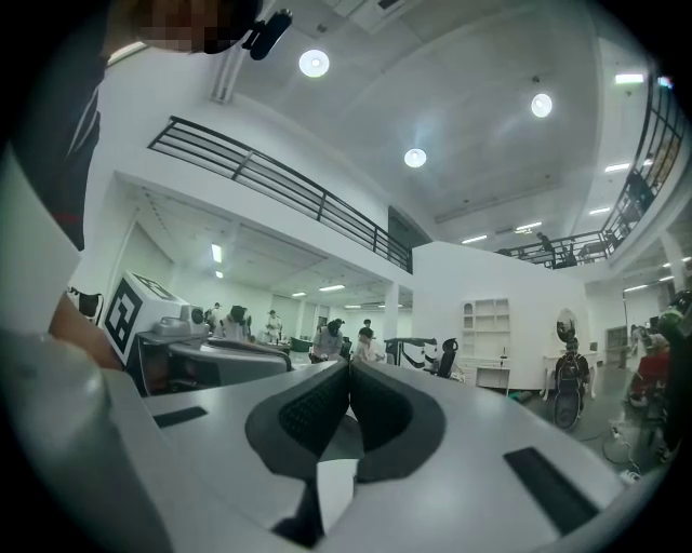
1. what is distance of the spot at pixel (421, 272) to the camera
Approximately 4.83 meters
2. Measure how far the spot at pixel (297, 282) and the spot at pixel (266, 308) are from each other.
Approximately 2.39 meters
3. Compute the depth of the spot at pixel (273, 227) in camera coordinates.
Approximately 2.64 meters
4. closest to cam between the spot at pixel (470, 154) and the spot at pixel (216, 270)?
The spot at pixel (470, 154)
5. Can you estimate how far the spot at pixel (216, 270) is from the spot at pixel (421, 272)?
Approximately 7.38 meters
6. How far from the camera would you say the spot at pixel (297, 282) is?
Approximately 5.84 meters
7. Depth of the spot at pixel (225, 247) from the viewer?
Approximately 3.74 meters
